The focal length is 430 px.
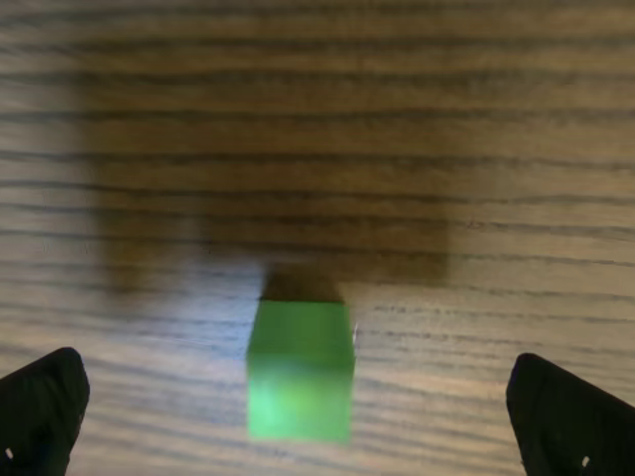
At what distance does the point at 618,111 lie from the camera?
12.6cm

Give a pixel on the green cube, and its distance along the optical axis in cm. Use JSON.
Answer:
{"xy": [299, 368], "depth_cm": 11.7}

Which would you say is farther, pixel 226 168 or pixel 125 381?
pixel 125 381

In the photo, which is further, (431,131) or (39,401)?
(431,131)

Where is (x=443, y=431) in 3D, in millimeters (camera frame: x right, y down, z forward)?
(46, 71, 160)

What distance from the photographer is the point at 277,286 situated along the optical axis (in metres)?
0.14

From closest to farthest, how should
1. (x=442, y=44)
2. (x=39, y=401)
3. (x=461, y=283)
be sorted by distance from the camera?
(x=39, y=401) < (x=442, y=44) < (x=461, y=283)

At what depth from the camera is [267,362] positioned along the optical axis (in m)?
0.12

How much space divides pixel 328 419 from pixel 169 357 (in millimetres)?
63

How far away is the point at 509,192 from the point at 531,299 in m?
0.04

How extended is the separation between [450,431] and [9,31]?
19.3cm

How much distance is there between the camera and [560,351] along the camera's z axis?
15.0 cm

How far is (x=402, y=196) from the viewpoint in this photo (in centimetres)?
13.3

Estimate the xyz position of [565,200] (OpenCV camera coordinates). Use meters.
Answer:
(0.075, -0.011, 0.134)

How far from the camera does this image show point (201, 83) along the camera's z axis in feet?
0.40

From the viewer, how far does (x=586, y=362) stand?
0.15 metres

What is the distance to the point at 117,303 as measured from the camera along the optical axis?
0.473 feet

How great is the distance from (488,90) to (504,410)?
0.363 ft
